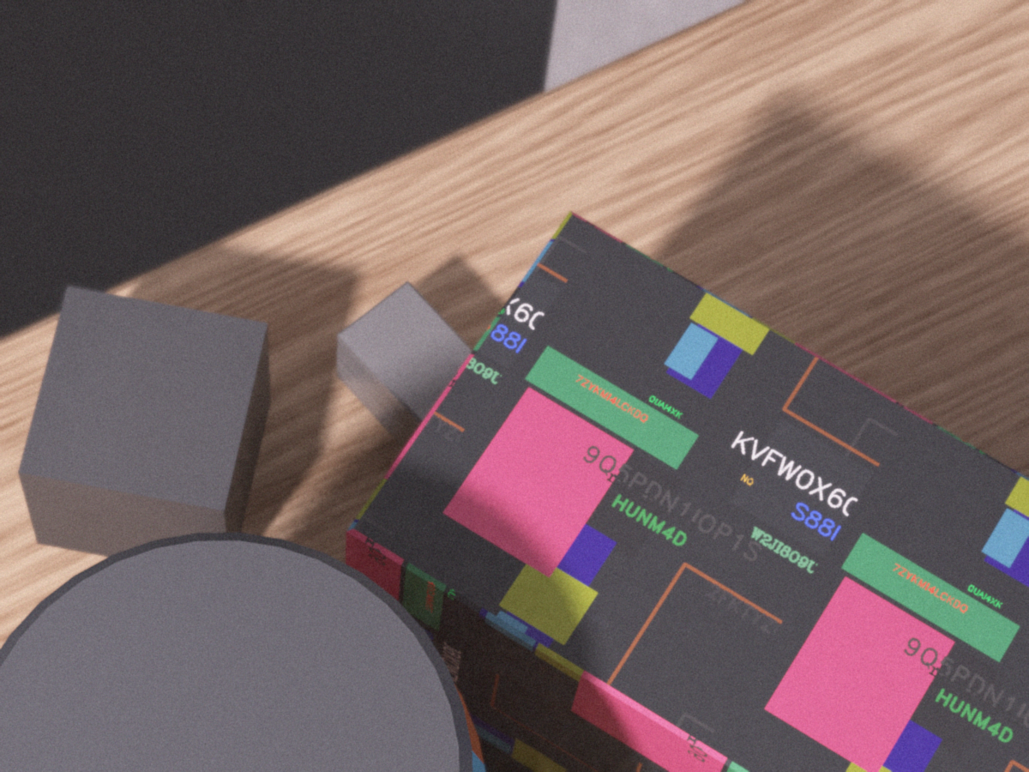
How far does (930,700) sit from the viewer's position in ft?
1.443

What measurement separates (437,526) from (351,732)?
0.058m

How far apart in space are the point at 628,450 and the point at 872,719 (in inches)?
2.26

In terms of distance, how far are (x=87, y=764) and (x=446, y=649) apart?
8.9 centimetres

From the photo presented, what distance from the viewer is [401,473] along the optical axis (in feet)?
1.473

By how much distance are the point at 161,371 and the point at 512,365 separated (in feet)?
0.252

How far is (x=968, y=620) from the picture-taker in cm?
44.5

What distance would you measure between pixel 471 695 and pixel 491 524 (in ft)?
0.149

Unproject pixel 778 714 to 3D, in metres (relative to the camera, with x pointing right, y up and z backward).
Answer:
(0.041, -0.051, -0.437)

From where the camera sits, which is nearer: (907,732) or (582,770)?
(907,732)

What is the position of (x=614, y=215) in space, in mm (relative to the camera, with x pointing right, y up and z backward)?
(20, 34, -561)

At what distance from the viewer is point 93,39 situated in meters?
0.976

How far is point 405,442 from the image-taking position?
535 mm

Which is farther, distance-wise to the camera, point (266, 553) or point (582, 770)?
point (582, 770)

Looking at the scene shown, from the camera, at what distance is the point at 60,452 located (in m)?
0.495

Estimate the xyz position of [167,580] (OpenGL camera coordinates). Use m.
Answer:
(-0.049, -0.028, -0.403)

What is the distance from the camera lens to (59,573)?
1.722 feet

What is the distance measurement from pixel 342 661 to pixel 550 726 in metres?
0.078

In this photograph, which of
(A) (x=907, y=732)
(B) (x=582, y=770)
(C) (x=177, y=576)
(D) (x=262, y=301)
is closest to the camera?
(C) (x=177, y=576)

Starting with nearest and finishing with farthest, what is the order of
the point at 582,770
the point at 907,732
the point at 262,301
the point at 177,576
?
the point at 177,576 < the point at 907,732 < the point at 582,770 < the point at 262,301

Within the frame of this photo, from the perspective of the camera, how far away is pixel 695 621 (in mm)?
442

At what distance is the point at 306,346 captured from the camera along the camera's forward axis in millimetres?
546
